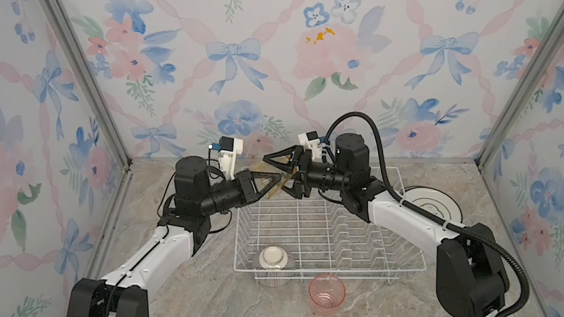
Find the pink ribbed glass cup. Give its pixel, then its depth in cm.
(329, 293), 92.9 cm
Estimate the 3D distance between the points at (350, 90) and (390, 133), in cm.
21.5
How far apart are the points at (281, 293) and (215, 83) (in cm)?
60.1
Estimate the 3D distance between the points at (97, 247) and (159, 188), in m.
0.24
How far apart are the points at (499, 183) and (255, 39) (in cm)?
87.3
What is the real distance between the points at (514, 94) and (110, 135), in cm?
119.2
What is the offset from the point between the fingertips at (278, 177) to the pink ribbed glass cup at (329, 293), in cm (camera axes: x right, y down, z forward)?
12.7, 28.2, 12.0
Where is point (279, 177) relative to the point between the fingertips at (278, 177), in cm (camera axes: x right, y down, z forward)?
0.2, 0.1, -1.1
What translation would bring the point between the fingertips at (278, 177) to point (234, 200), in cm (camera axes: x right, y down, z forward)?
-8.6, 5.0, -6.4
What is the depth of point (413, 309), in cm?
91.8
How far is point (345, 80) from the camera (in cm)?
104.8
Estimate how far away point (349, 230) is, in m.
1.06
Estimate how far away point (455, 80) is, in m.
1.05
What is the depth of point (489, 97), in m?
1.08
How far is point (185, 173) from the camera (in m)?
0.66
